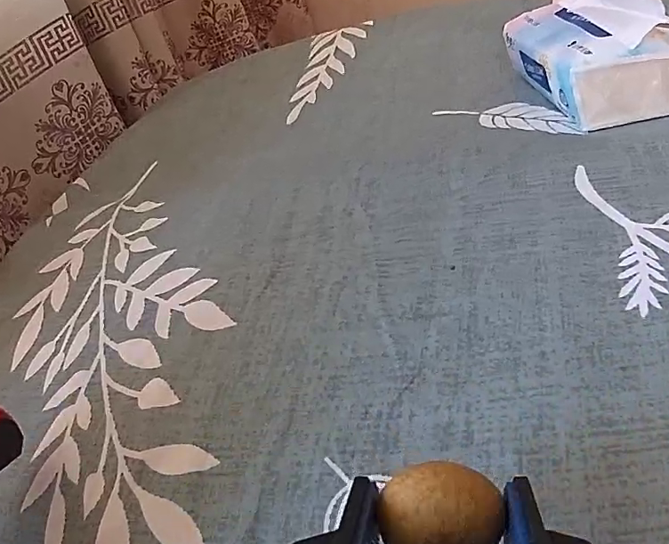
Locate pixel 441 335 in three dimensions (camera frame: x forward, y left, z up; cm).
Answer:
(21.4, -4.3, -2.5)

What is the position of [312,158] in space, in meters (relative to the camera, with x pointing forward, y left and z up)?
(0.369, 0.016, 0.077)

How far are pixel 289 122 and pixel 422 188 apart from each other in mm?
181

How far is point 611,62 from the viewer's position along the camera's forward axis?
0.265 meters

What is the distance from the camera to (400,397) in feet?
0.650

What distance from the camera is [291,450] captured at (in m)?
0.197

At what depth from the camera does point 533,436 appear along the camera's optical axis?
6.53 inches

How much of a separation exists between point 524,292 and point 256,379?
4.70 inches

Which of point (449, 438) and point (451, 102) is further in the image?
point (451, 102)

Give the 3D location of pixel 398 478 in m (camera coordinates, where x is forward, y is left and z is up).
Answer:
(0.110, -0.013, -0.044)

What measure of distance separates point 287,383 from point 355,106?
264 millimetres

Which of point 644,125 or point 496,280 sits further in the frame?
point 644,125

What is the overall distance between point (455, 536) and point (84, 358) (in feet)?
0.865

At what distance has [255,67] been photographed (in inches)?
21.74

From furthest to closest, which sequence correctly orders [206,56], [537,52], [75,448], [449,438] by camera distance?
1. [206,56]
2. [537,52]
3. [75,448]
4. [449,438]

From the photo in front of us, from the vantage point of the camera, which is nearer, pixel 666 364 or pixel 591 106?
pixel 666 364

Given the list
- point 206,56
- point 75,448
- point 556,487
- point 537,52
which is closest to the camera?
point 556,487

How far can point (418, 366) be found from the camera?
8.14 inches

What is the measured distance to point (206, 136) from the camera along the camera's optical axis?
487mm

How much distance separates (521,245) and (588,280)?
3.8 centimetres

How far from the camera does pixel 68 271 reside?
1.229 ft

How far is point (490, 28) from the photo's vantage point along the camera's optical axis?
43.8 cm

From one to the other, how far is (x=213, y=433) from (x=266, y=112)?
1.087 feet
